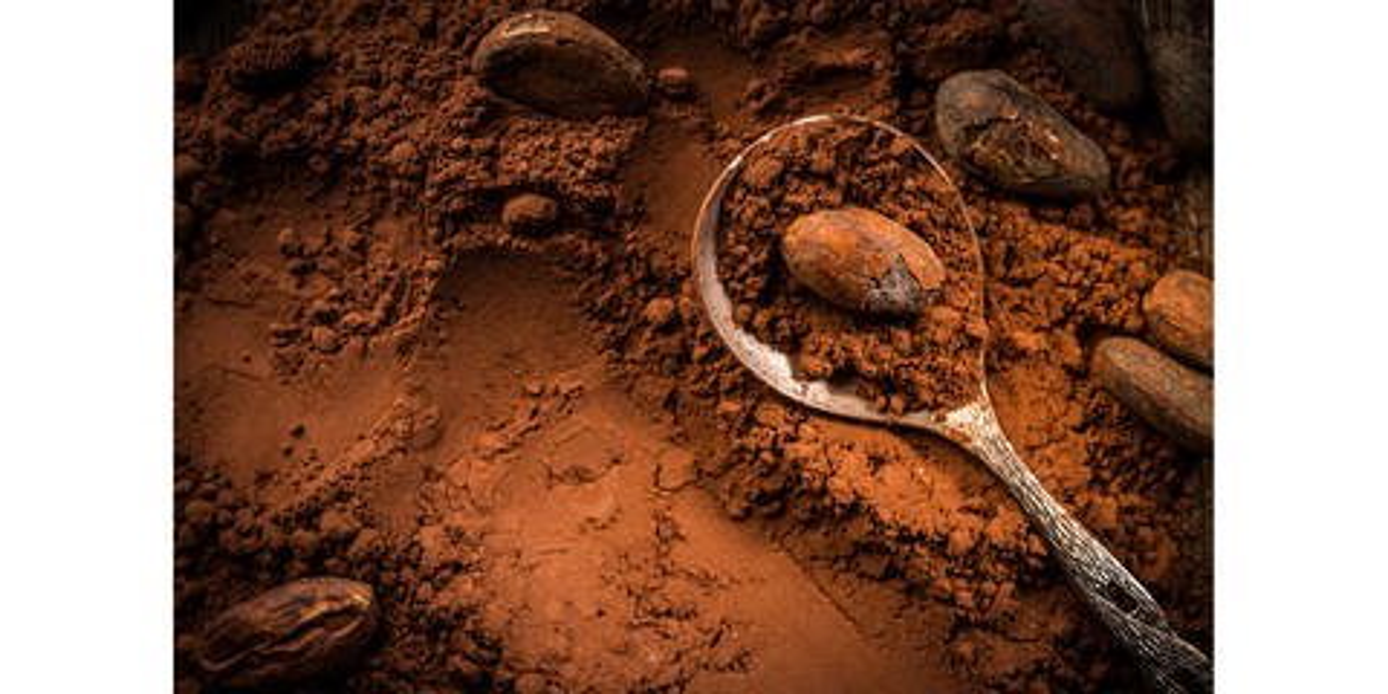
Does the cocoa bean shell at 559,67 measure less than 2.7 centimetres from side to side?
yes
